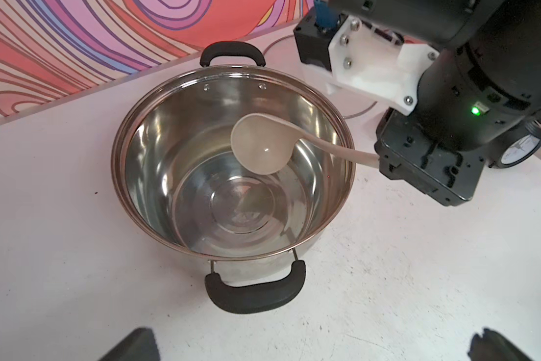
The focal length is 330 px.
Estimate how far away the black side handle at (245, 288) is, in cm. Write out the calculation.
Actual size ≈ 8.0 cm
Edge pixels: (209, 297), (305, 275)
Size in the image = √((305 − 209)² + (297 − 275)²) = 98 px
Distance from the camera = focal length × actual size / size in the image = 330 × 8.0 / 98 = 26.9 cm
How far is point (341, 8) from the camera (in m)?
0.134
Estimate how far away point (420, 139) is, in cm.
20.9
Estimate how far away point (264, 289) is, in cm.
27.2
